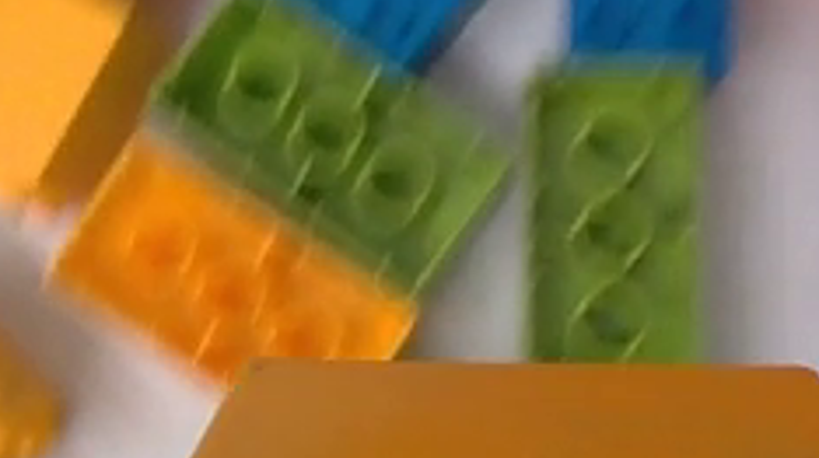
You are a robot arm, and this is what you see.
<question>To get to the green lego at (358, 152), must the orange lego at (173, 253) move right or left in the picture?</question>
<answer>Right.</answer>
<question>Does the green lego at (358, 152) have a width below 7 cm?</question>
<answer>Yes.</answer>
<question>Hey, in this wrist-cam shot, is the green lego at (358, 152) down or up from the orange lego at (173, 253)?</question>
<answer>Up.</answer>
